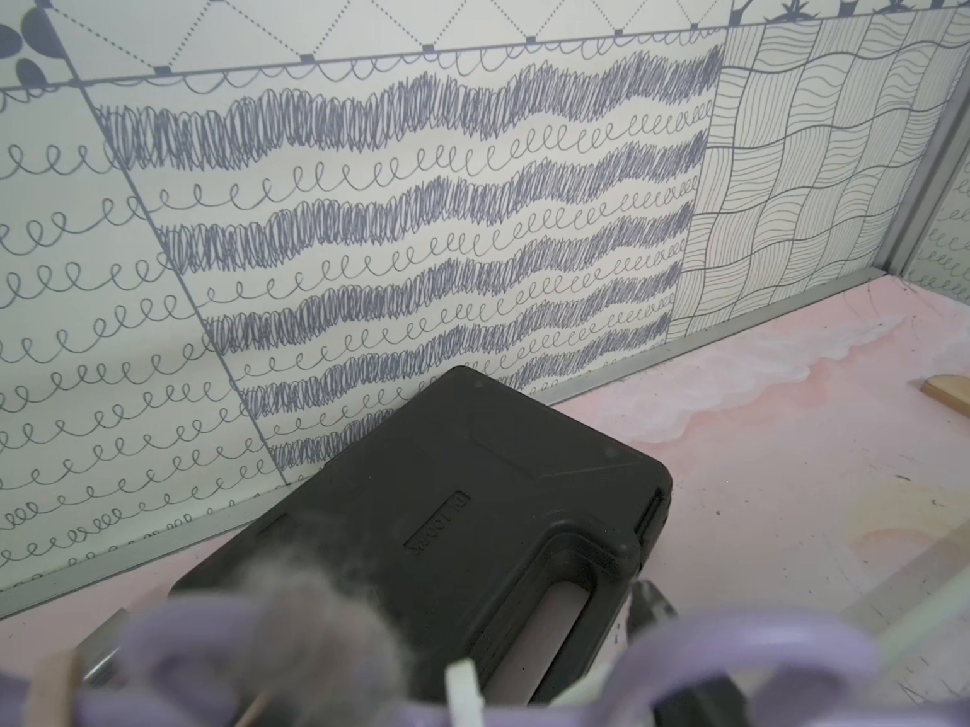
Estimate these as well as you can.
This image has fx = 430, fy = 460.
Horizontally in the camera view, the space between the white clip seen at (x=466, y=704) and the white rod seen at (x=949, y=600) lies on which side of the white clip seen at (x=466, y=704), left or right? right
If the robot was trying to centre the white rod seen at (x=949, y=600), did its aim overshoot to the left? yes
